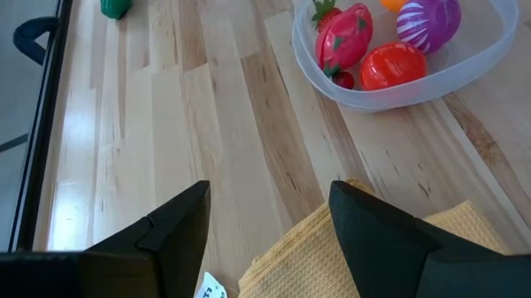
Q1. What two moves in the plane perpendicular to the gripper's axis would put the TCP in line with the red fruit located at (x=342, y=78)? Round it. Write numbers in words.
A1. Right eight centimetres and up two centimetres.

Q2. Check the distance from my fingertips to the produce located at (x=429, y=13). Round it. Write numbers in words.
A2. Twenty-four centimetres.

Q3. Sideways move to line up with the red tomato located at (x=394, y=64), please. Round it. Write numbers in words.
A3. Right twelve centimetres.

Q4. Along the gripper's forward direction, how far do the fingertips have left to the red tomato located at (x=394, y=64)? Round it. Write numbers in words.
A4. Sixteen centimetres.

Q5. Along the approach direction, how far must the gripper still advance to reach the red fruit located at (x=342, y=78)? Round it. Write numbers in words.
A5. Twenty centimetres.

